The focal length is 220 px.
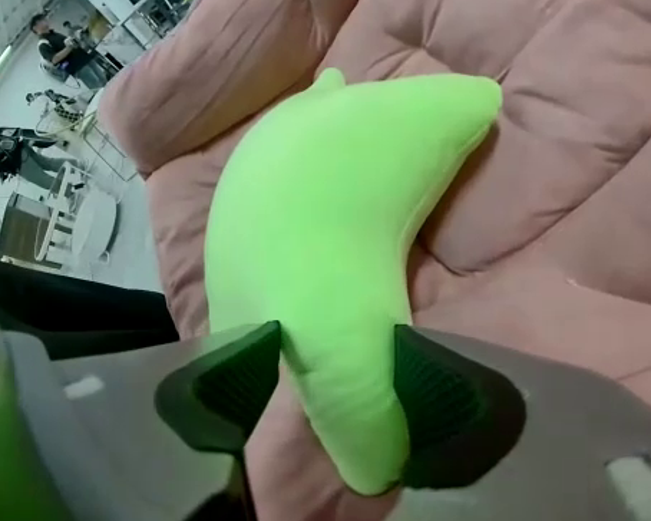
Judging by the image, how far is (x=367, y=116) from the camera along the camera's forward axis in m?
0.094

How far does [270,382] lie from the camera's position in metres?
0.097

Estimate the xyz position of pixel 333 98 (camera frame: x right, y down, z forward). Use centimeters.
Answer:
(0.4, -8.8, 9.8)

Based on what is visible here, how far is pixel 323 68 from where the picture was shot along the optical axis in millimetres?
238

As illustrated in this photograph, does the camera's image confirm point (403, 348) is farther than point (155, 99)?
No

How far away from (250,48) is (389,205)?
295 mm

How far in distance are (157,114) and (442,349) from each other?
1.348 feet

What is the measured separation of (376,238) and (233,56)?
1.016 feet

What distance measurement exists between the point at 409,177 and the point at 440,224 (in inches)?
2.87

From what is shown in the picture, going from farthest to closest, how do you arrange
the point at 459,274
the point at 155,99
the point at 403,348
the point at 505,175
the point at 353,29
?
1. the point at 155,99
2. the point at 353,29
3. the point at 459,274
4. the point at 505,175
5. the point at 403,348

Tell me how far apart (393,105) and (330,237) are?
0.077 metres

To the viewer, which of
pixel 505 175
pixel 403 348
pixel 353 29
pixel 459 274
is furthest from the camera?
pixel 353 29

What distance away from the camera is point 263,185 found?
112 millimetres

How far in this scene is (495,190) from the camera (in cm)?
12.0

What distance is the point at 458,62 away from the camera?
0.130 metres

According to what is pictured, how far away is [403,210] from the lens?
10.5 cm

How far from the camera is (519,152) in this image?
10.2 centimetres

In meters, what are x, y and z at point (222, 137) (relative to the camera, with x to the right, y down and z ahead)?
(-0.171, -0.195, 0.299)

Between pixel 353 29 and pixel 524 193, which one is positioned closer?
pixel 524 193

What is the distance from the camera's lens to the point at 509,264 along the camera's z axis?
12.7cm

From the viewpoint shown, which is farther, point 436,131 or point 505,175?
point 505,175

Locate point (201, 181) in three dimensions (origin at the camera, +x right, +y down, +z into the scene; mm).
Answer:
(-205, -122, 313)

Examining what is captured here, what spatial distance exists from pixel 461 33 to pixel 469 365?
0.827ft
